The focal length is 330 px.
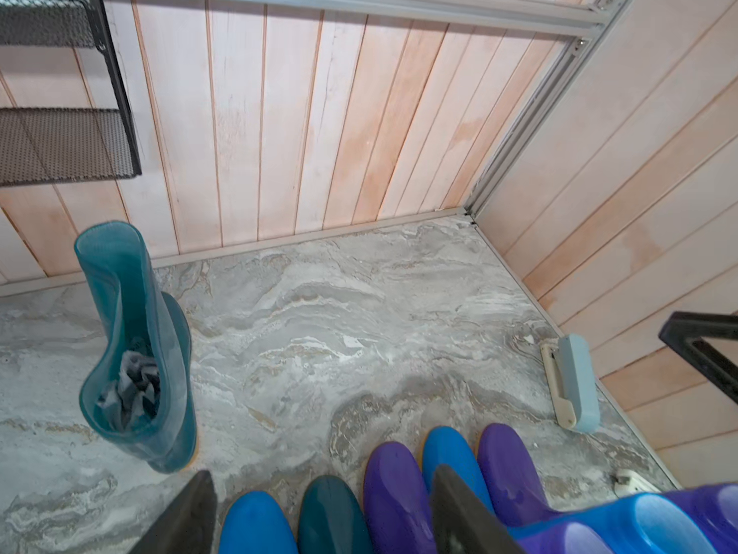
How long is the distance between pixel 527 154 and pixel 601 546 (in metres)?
0.712

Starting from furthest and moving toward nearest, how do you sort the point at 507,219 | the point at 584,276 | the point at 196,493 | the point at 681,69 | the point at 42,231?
the point at 507,219 > the point at 584,276 > the point at 681,69 > the point at 42,231 > the point at 196,493

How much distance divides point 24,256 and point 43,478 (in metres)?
0.288

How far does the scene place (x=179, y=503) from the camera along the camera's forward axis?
72 millimetres

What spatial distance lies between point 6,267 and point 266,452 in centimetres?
45.0

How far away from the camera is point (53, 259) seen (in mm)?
442

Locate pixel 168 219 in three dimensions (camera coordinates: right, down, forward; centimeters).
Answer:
(-32.0, -8.6, 49.9)

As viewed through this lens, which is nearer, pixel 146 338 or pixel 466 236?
pixel 146 338

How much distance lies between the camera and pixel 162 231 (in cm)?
50.8

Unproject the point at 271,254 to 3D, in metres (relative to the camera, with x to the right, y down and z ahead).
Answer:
(-0.181, -0.038, 0.600)

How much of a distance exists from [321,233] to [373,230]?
0.116 meters

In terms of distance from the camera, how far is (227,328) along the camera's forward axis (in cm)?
49.5

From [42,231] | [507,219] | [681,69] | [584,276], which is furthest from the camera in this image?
[507,219]

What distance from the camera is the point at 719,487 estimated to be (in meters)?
0.279

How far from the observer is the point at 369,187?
2.256 ft

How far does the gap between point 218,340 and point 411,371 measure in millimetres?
312

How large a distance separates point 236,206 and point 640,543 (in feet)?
1.899

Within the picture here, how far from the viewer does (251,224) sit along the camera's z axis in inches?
23.50

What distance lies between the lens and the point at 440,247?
755 mm

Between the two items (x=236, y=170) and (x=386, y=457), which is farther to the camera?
(x=236, y=170)

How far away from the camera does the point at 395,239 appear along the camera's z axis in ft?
2.380

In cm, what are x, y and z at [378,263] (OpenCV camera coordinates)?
(1.4, -2.3, 67.3)

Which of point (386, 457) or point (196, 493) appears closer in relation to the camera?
point (196, 493)
